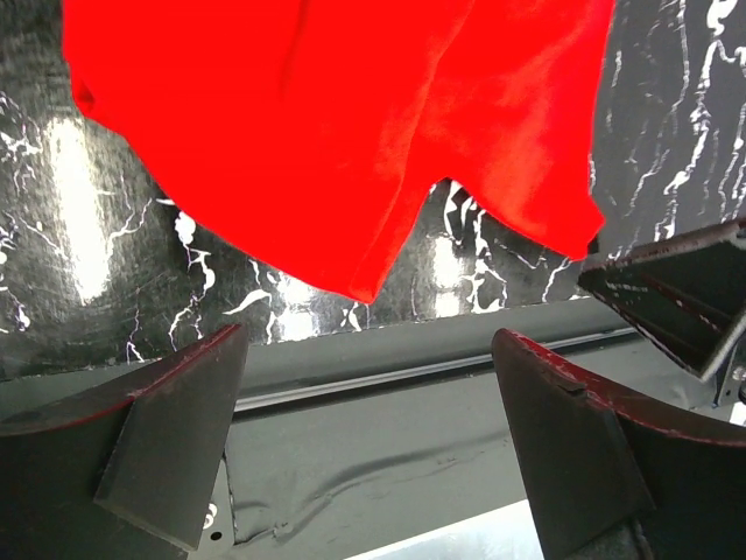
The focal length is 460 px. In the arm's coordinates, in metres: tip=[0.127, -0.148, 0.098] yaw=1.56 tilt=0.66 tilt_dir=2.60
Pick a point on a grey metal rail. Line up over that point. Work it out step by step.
Grey metal rail: at (384, 379)
Going straight down, the gripper lands at: (314, 282)
Offset right in the image ≈ 0.047 m
Offset up in the image ≈ -0.073 m
Image right, in the arm's axes = (cos(yaw), sin(yaw)) = (cos(1.56), sin(1.56)) = (0.011, 1.000)
Image up, in the arm's axes = (-sin(yaw), cos(yaw)) = (-1.000, 0.011)
Move = offset right × image right + offset up × image up = 0.047 × (0.011, 1.000) + (-0.073) × (-1.000, 0.011) = (0.074, 0.046) m
New position = tip + move = (0.127, -0.148) + (0.074, 0.046) = (0.201, -0.102) m
Distance to move = √(0.074² + 0.046²) = 0.087 m
Lined up already (within 0.02 m)? 0.087 ≥ 0.02, so no
